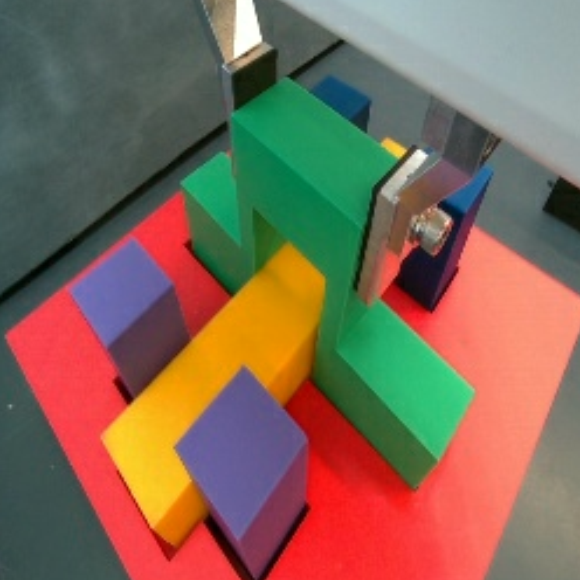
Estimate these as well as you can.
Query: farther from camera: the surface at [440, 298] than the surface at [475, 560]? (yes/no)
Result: Yes.
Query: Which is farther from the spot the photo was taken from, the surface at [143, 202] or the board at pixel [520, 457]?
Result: The surface at [143, 202].
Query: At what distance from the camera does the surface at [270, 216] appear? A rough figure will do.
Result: 0.15 metres.
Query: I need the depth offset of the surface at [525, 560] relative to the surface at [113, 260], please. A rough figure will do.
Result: 0.04 metres.
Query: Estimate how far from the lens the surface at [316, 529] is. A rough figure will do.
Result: 0.15 metres.
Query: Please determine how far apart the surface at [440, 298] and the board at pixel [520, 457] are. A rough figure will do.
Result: 0.07 metres.
